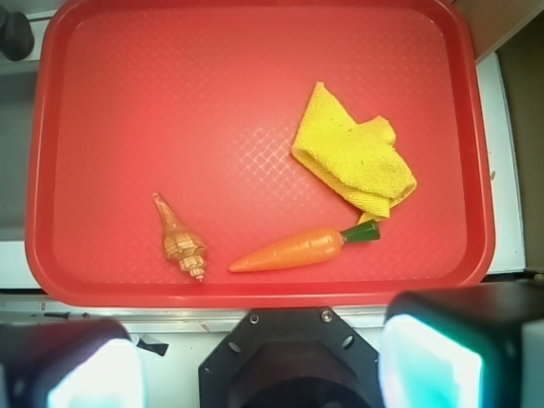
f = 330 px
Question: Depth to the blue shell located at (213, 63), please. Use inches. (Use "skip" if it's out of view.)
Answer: skip

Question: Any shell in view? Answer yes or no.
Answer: Yes

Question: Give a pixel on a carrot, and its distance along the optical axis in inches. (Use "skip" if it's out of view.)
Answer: (291, 252), 10.6 inches

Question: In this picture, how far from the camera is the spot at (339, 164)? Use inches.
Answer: Around 10.1 inches

